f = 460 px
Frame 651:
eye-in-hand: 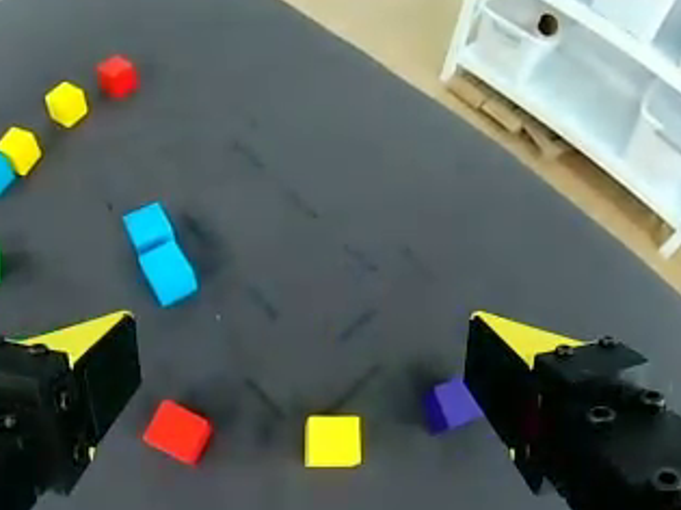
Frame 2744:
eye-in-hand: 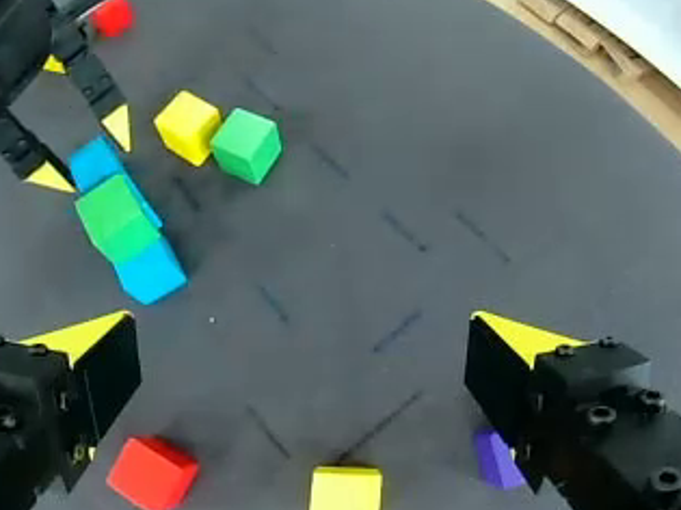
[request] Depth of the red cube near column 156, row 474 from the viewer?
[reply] 7.3 in
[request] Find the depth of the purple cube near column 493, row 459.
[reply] 7.6 in
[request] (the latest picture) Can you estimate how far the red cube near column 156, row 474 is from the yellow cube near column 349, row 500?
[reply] 3.5 in
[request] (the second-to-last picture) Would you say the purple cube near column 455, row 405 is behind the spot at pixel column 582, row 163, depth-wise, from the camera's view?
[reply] No
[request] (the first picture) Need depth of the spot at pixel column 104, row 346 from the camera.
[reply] 3.5 in
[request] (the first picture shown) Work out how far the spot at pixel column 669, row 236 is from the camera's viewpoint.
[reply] 54.0 in
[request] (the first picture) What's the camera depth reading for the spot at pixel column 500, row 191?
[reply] 16.6 in
